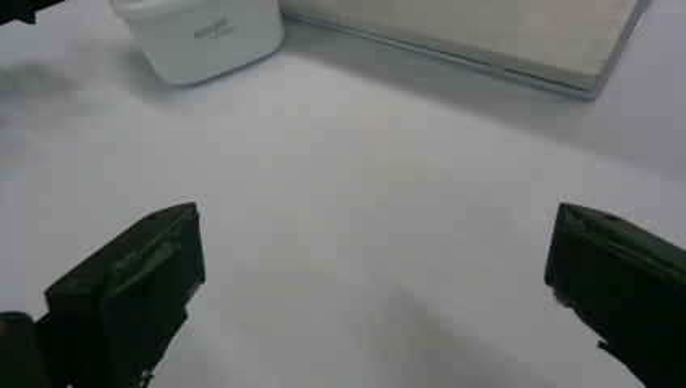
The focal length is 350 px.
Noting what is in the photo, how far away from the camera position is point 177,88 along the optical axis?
271mm

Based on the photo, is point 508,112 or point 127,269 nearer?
point 127,269

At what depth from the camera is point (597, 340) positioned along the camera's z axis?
0.411 ft

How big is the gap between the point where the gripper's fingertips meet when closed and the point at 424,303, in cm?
5.5

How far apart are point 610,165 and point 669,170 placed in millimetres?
24

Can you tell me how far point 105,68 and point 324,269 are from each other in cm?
28.6

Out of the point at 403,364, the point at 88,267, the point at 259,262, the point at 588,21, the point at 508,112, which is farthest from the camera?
the point at 588,21

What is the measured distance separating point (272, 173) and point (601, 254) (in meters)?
0.161

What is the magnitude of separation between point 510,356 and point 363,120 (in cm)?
14.8

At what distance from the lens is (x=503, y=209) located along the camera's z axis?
166mm

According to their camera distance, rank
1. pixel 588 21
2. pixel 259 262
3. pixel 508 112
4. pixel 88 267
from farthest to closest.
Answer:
pixel 588 21 → pixel 508 112 → pixel 259 262 → pixel 88 267

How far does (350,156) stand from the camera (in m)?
0.202

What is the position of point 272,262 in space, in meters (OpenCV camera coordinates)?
(-0.033, 0.032, 0.164)

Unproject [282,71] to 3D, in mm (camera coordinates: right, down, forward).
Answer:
(-46, -93, 267)

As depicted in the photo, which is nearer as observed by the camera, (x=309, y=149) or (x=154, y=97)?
(x=309, y=149)

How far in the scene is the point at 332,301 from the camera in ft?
0.489

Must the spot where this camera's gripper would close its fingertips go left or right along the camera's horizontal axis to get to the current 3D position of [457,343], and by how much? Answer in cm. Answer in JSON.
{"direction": "right", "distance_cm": 3.4}

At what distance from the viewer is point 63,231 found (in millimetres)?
192

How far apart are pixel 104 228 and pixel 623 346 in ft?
0.725

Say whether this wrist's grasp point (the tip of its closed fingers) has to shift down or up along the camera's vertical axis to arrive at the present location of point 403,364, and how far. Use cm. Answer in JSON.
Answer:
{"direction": "down", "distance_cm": 5.7}

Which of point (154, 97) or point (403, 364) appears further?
point (154, 97)

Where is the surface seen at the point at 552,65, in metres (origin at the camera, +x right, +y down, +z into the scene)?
(0.123, -0.075, 0.205)

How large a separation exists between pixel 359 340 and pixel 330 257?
1.54 inches

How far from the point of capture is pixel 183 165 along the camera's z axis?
0.214 meters

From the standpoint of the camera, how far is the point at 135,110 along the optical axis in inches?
10.16

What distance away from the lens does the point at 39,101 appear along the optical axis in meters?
0.282

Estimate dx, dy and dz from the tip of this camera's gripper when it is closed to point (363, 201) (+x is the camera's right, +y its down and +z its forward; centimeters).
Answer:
(0.2, -0.3, 6.8)
